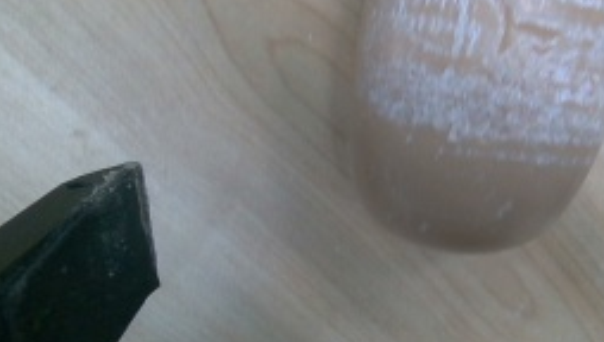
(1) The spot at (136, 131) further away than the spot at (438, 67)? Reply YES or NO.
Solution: YES.
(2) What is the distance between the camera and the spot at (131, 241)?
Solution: About 8.7 cm.
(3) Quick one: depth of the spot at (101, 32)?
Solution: About 13.0 cm.
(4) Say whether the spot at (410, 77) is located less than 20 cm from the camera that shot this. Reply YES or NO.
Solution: YES.
